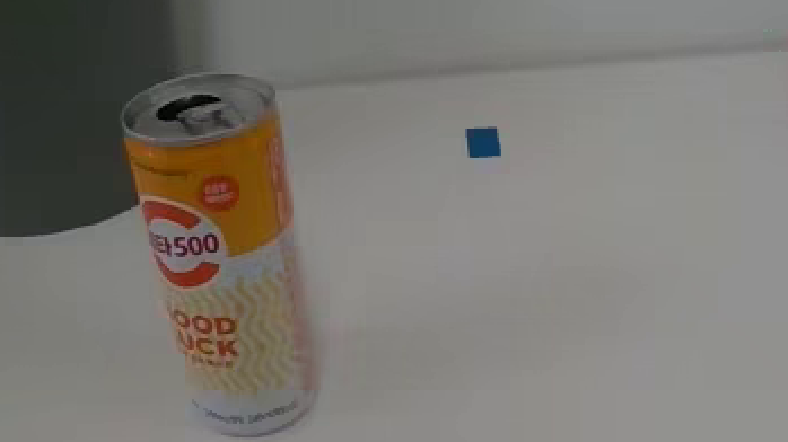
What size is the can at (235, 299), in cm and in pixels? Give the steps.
Actual size ≈ 13.7 cm
Edges: (191, 75), (262, 433)
Size in the image = √((262 − 191)² + (433 − 75)²) = 365 px
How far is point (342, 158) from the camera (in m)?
0.535
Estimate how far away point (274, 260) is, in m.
0.306
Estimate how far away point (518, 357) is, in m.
0.369
